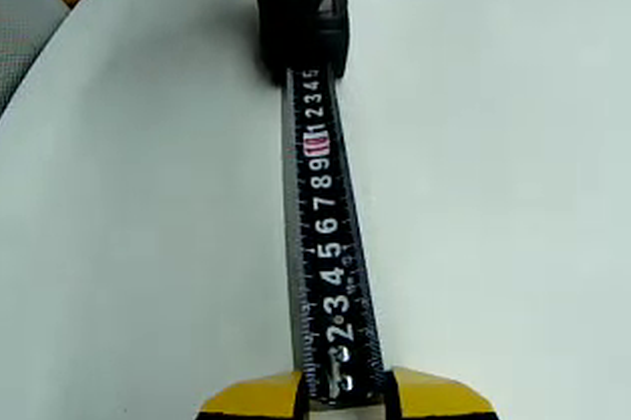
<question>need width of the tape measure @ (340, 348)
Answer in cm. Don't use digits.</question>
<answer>two centimetres</answer>
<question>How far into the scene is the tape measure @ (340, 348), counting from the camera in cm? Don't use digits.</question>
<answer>twelve centimetres</answer>
